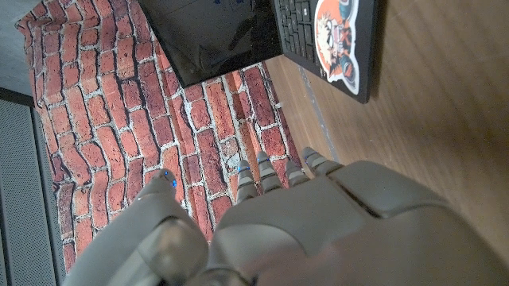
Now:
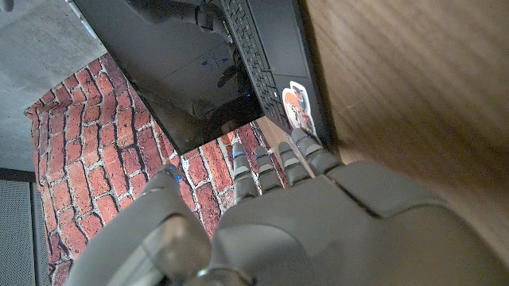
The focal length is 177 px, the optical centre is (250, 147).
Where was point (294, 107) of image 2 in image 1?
[330, 22]
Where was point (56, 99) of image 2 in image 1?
[49, 14]
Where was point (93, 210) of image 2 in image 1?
[93, 138]
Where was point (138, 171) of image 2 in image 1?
[139, 107]
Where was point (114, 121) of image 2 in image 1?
[113, 49]
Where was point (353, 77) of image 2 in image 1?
out of view
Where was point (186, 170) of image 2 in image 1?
[188, 112]
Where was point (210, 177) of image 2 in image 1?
[212, 123]
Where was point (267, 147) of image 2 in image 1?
[276, 100]
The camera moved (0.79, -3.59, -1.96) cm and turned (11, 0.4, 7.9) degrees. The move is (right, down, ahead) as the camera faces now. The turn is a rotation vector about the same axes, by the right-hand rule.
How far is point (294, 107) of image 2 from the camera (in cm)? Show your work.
Same point in image 1: (330, 22)
Lens distortion: small, but non-square pixels can throw off triangulation
Estimated depth ≈ 18.5 cm
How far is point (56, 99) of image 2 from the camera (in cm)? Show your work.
Same point in image 1: (49, 14)
Lens distortion: small, but non-square pixels can throw off triangulation
Estimated depth ≈ 84.3 cm
